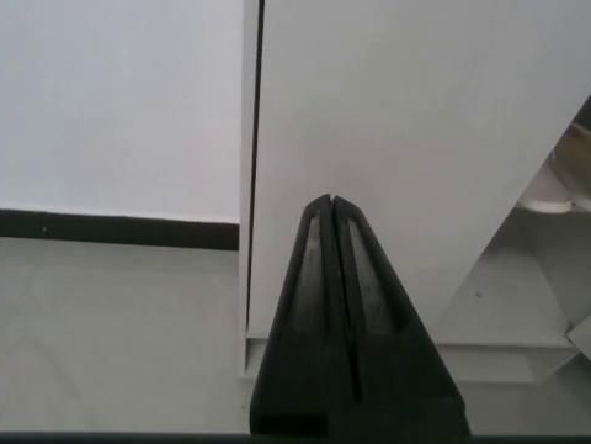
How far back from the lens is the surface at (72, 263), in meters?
Somewhere near 0.717 meters.
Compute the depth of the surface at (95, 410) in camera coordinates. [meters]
Approximately 0.560 meters.
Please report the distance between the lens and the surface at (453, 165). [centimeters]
The surface at (453, 165) sits about 31.5 centimeters away.
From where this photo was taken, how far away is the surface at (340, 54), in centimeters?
Looks like 24.6 centimeters.
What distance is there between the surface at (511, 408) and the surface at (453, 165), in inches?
It's about 19.9 inches.
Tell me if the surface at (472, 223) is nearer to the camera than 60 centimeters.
Yes
